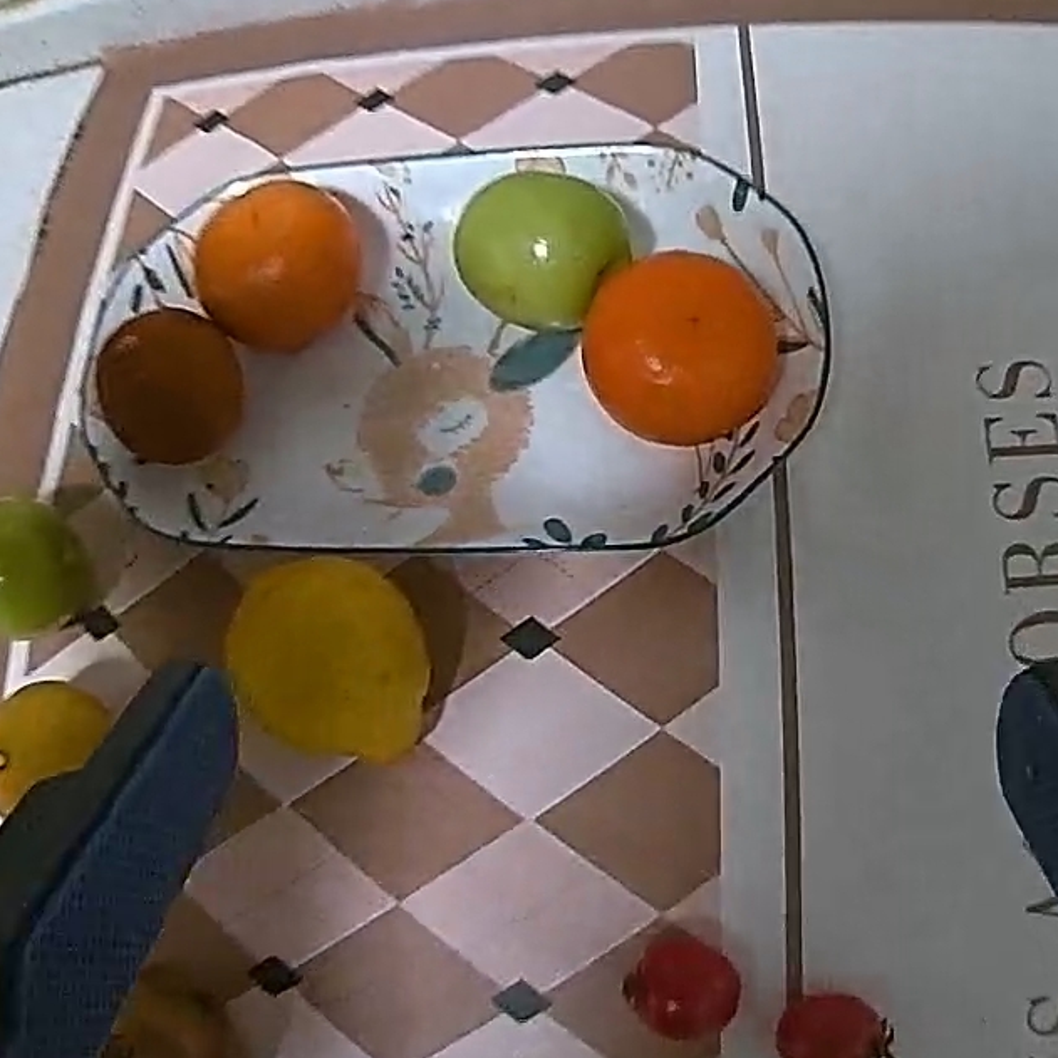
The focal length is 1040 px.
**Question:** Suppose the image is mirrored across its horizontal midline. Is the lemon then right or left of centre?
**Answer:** left

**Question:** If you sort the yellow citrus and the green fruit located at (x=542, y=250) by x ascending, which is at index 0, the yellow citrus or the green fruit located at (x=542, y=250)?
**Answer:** the yellow citrus

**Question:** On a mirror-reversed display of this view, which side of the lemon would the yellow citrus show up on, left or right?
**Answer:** right

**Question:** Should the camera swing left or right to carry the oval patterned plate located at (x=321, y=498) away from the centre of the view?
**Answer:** right

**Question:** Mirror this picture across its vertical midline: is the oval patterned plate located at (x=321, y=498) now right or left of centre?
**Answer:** right

